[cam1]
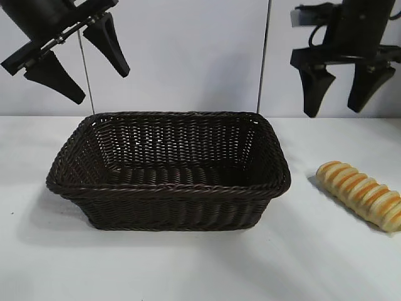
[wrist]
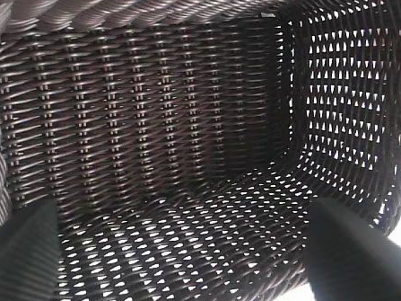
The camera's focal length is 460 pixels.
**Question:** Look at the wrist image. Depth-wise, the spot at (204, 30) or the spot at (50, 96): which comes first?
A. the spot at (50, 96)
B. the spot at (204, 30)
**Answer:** A. the spot at (50, 96)

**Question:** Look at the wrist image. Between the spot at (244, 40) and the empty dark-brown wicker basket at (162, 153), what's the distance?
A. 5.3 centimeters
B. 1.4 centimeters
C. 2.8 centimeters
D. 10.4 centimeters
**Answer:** D. 10.4 centimeters

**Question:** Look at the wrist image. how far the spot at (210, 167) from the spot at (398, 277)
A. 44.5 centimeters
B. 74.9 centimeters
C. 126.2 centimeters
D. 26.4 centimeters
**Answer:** D. 26.4 centimeters

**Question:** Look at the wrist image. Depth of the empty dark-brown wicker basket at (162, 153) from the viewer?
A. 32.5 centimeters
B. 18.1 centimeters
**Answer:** A. 32.5 centimeters

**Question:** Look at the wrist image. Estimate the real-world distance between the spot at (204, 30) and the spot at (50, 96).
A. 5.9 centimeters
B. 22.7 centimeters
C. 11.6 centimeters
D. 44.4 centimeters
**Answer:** C. 11.6 centimeters

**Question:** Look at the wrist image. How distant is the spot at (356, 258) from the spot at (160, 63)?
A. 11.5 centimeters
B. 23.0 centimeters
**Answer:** B. 23.0 centimeters

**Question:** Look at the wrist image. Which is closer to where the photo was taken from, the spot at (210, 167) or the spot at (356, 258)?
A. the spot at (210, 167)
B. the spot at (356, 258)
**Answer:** B. the spot at (356, 258)

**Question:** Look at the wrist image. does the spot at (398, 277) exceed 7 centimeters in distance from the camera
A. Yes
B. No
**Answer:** A. Yes

